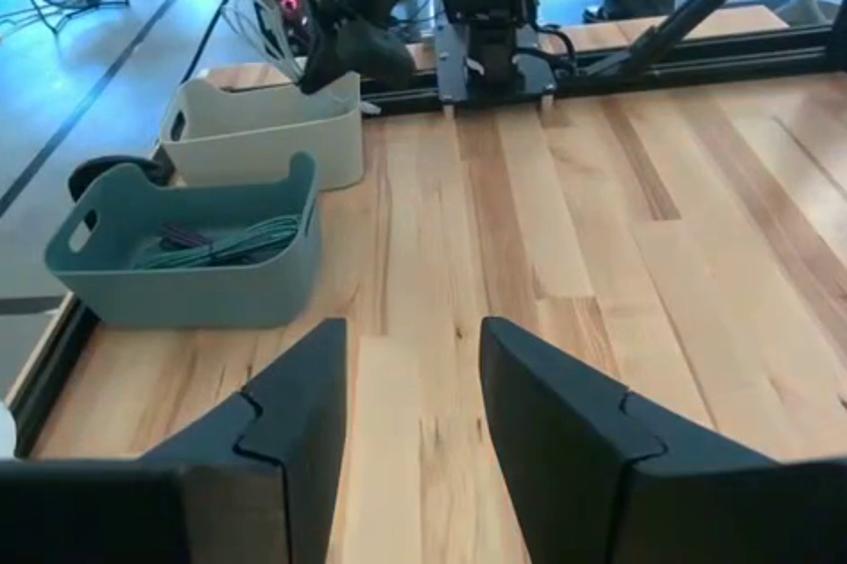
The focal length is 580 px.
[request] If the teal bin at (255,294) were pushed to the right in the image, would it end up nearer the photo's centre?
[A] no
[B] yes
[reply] B
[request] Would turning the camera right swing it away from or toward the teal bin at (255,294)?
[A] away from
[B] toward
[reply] A
